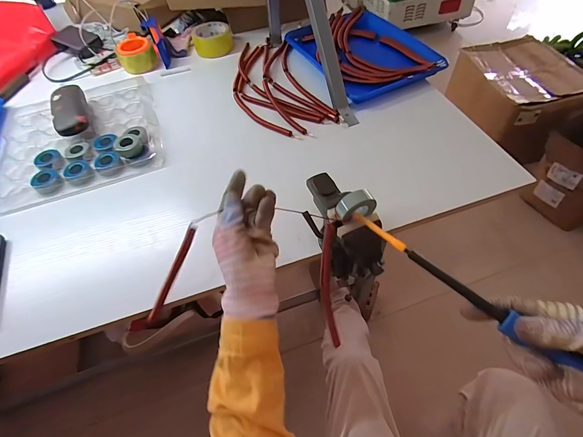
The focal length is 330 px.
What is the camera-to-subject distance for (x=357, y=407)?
516 millimetres

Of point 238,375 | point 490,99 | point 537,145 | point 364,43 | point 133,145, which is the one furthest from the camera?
point 490,99

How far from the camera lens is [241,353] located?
331mm

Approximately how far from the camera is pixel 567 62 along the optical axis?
134.0 cm

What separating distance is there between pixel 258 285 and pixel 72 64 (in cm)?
85.0

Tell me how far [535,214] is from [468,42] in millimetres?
1435

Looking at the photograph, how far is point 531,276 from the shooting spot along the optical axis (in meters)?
1.354

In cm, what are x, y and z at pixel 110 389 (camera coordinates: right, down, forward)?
(-60.2, 56.9, 108.4)

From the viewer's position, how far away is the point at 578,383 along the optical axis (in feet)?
0.855

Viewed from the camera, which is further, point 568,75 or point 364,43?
point 568,75

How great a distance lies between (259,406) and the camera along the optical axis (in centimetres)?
32.6

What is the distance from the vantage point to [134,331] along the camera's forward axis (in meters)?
0.781

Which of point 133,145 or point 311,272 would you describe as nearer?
point 133,145

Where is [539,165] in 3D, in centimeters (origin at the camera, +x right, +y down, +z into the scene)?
(92.4, -19.7, 122.1)

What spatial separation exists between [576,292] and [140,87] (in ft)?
5.411

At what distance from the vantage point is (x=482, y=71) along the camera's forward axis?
136.1 centimetres

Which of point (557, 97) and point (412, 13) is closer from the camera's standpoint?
point (557, 97)

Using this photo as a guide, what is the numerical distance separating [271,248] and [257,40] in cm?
66.5

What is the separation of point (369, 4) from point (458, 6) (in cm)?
55.1

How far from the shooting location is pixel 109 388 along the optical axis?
108.9cm

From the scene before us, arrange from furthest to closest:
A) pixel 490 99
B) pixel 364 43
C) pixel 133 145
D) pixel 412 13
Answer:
pixel 412 13, pixel 490 99, pixel 364 43, pixel 133 145

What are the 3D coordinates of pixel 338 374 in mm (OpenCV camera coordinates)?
(81, 271, 567)

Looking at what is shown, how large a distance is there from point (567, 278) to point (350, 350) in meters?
1.222
